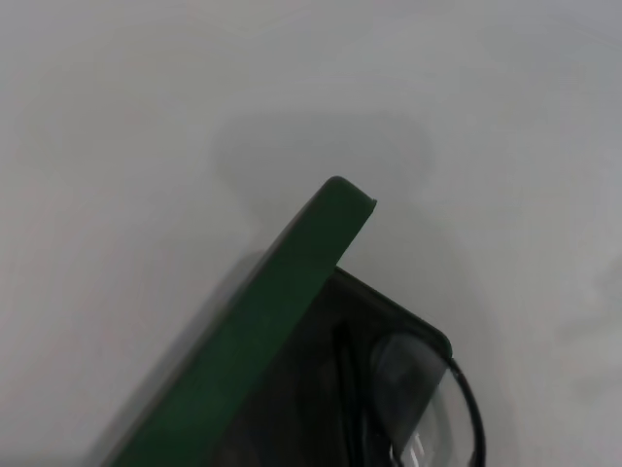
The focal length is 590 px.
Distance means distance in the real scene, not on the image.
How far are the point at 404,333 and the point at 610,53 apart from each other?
0.209m

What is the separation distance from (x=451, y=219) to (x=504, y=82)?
8.8 centimetres

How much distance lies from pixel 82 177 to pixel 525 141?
8.08 inches

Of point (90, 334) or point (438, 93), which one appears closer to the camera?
point (90, 334)

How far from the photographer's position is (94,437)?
0.211 m

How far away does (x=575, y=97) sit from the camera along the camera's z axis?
304mm

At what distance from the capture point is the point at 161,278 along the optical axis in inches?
9.40

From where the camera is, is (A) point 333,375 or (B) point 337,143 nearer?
(A) point 333,375

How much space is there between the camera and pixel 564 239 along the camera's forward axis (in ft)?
0.872

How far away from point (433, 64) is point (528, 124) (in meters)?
0.056

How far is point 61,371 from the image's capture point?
0.720 feet

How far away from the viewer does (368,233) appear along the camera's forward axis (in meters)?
0.257

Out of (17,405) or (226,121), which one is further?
(226,121)

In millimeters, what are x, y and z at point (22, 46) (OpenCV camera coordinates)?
(-133, -90, 283)

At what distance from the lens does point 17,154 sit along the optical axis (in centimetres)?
25.7

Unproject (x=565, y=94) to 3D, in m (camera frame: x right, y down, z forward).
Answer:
(0.132, -0.072, 0.304)

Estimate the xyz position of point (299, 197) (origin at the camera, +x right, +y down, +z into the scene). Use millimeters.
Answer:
(-2, -17, 262)

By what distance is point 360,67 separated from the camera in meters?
0.298

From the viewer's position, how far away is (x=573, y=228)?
26.9 centimetres

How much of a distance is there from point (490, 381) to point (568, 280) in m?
0.060
